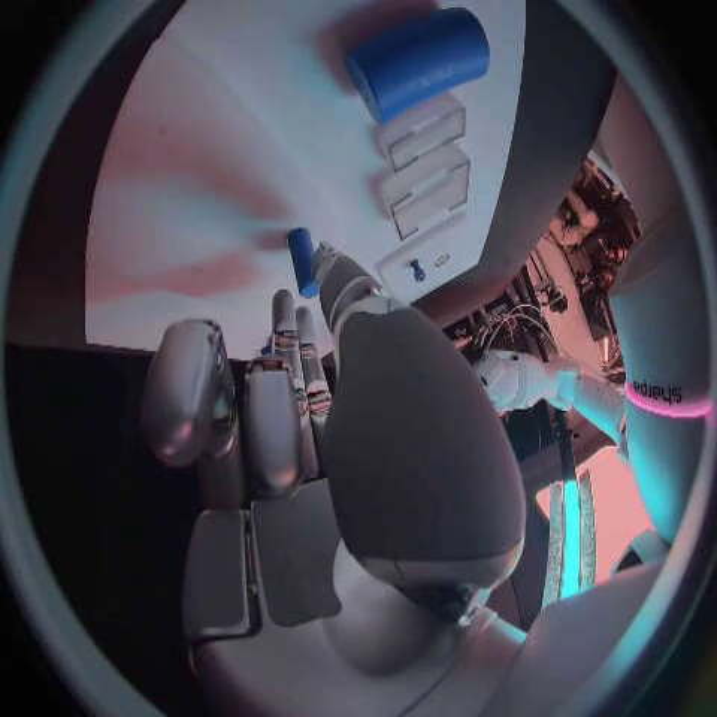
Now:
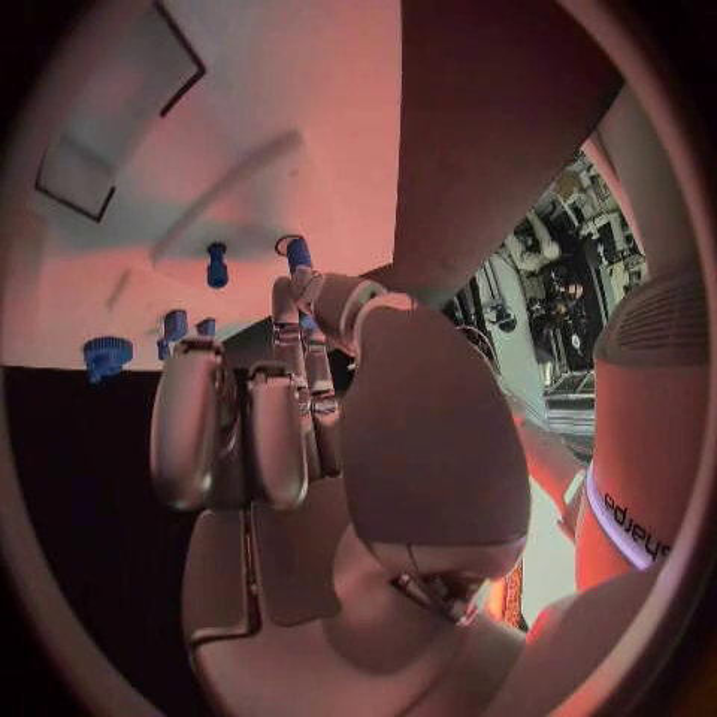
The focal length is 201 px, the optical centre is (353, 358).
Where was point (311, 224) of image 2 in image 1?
[453, 251]
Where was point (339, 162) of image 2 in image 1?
[473, 222]
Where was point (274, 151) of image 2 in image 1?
[455, 221]
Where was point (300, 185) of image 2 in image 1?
[457, 234]
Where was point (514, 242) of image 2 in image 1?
[554, 220]
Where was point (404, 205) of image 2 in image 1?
[490, 234]
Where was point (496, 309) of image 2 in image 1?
[546, 291]
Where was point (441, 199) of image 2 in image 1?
[507, 225]
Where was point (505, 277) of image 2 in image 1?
[550, 256]
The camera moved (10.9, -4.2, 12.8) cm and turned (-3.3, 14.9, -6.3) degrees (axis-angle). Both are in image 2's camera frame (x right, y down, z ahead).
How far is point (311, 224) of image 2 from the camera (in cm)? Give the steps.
In image 1: (453, 251)
Lens distortion: too large to triangulate
Depth by eye: about 12.3 cm
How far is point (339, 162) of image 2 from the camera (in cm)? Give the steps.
In image 1: (473, 222)
Lens distortion: too large to triangulate
Depth by eye: about 8.8 cm
